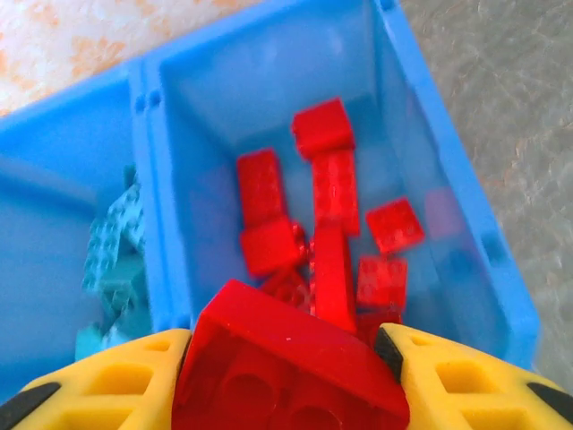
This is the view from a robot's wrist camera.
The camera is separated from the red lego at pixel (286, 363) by 0.072m.
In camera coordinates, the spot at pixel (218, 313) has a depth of 0.073m.
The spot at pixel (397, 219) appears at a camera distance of 0.239m.
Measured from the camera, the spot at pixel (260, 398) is 0.070m away.
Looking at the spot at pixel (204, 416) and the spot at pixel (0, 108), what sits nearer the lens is the spot at pixel (204, 416).
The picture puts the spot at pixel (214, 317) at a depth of 0.072m.
